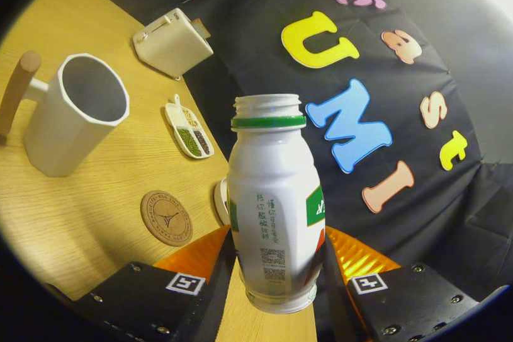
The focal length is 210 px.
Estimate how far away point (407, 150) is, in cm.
77.3
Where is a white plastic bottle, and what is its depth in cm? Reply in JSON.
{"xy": [276, 208], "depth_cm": 8.7}
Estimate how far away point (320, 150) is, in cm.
77.6
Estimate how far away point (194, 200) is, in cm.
38.8
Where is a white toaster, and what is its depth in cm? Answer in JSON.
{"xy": [172, 43], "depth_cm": 43.1}
